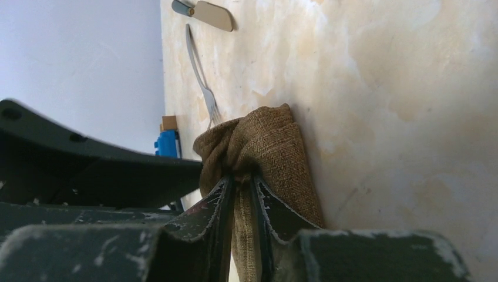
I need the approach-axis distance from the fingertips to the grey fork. 0.11 metres
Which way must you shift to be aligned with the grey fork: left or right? Left
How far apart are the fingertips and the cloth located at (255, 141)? 0.04 metres
